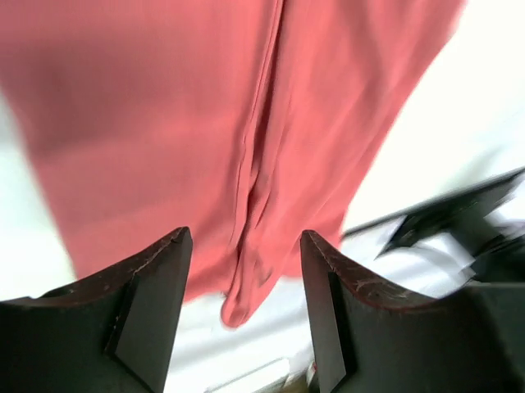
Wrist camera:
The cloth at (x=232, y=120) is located 79 mm from the end effector's fingertips.
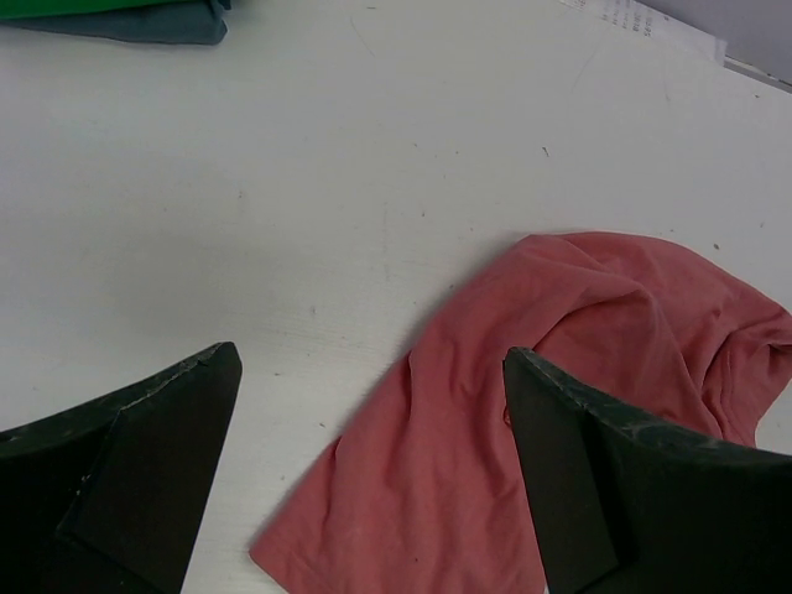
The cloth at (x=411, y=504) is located 206 mm from the end effector's fingertips.
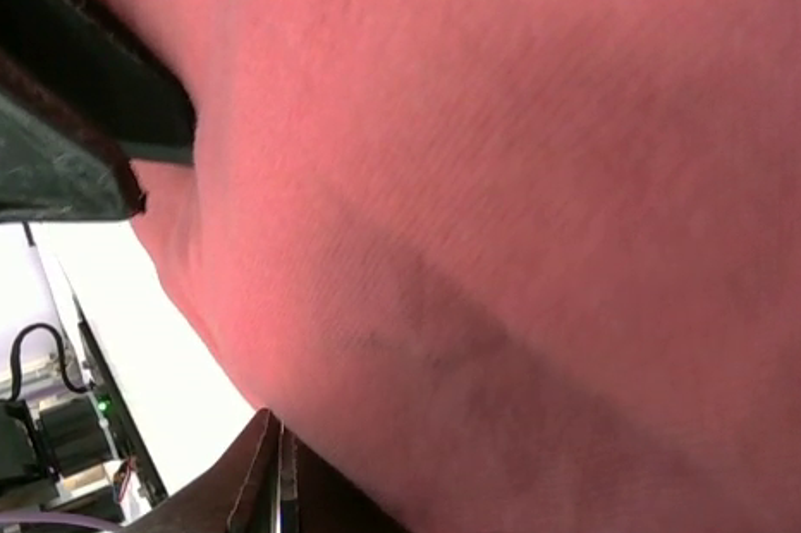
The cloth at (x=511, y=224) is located 87 mm from the end effector's fingertips.
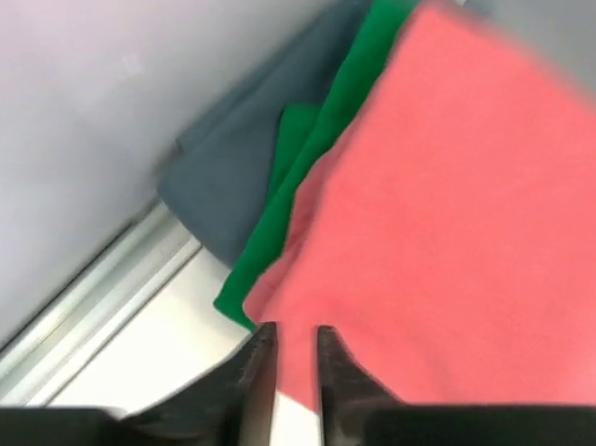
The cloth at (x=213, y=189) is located 143 mm from the end effector's fingertips.
